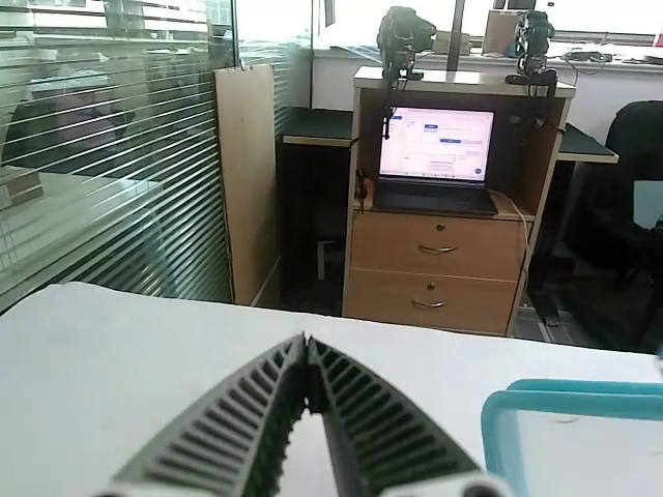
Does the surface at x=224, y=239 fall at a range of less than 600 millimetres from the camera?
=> no
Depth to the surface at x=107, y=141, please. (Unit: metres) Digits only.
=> 0.806
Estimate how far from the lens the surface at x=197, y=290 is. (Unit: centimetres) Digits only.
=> 116.5
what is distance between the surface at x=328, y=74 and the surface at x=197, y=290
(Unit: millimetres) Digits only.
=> 1372
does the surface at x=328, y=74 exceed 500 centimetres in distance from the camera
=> no
